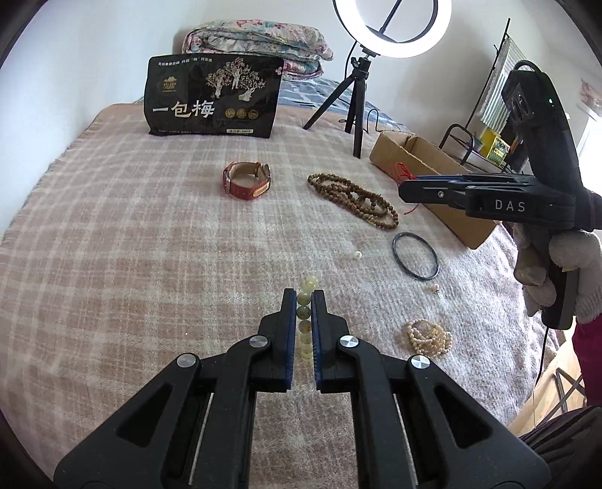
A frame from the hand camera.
what depth is the point at (251, 78) at
Reply in plain English.
Around 0.310m.
How far would I have to move to get from the point at (479, 310) to the point at (425, 184) in a straight line? Reply in plain English.
It comes to 0.192m.
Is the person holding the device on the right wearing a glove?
Yes, a grey one.
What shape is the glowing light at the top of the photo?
It is shaped like a ring.
Which has more distance from the camera: the point at (271, 374) or the point at (441, 322)? Reply in plain English.
My answer is the point at (441, 322).
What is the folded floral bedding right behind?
The black bag with white Chinese characters.
